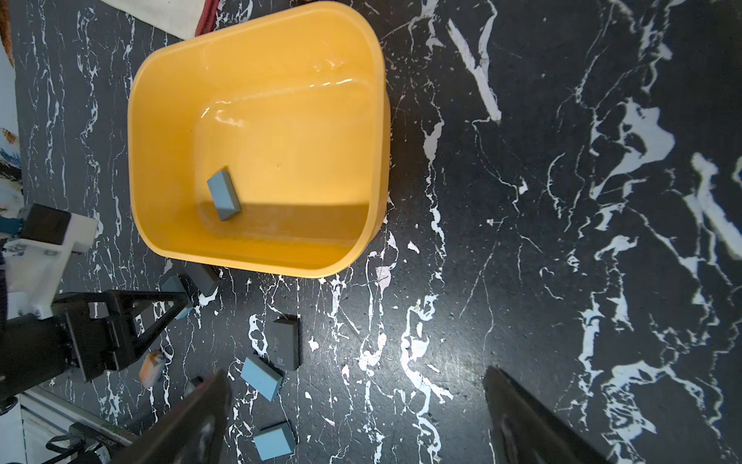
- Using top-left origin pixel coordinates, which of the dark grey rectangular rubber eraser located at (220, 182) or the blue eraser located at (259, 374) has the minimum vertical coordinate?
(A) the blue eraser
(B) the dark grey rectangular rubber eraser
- B
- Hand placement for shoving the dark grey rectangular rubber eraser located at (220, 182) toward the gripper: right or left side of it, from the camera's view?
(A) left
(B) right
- A
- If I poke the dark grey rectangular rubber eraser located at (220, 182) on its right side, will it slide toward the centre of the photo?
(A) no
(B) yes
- A
